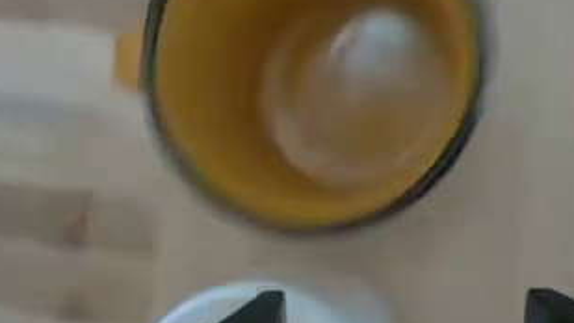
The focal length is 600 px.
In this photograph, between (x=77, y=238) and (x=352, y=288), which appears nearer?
(x=352, y=288)

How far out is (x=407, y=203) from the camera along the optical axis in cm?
19.2

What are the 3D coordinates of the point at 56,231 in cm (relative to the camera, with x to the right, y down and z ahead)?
(-14.2, 4.4, 38.7)

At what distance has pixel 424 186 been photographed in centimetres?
19.4

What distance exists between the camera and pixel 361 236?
28.7 centimetres

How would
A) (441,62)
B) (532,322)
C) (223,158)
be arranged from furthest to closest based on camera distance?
(441,62), (223,158), (532,322)

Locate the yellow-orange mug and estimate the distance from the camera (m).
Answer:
(316, 56), 0.295 m

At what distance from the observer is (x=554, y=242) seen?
26.0 cm

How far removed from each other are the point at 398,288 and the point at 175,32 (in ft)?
0.50

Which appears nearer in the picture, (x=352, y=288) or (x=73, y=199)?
(x=352, y=288)

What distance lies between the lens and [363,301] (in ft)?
0.94

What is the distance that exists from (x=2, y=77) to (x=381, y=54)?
0.821ft

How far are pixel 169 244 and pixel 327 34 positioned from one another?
132mm

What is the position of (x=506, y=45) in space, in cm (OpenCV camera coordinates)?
(9.9, -5.3, 26.9)

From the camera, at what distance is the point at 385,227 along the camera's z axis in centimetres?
28.3

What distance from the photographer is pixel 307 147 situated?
296mm

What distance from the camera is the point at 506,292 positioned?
266 mm

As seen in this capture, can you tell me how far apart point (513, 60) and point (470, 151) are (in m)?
0.04
